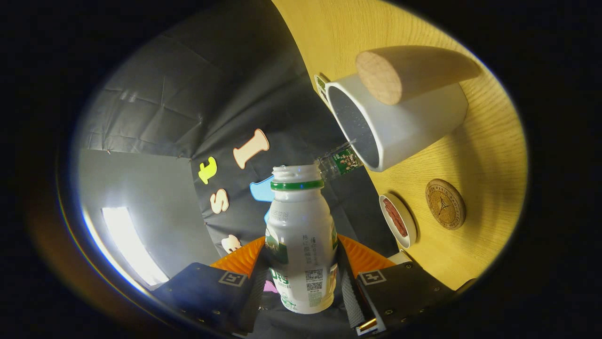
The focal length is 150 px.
Check whether the camera can see an open bottle. (yes/no)
Answer:
Yes
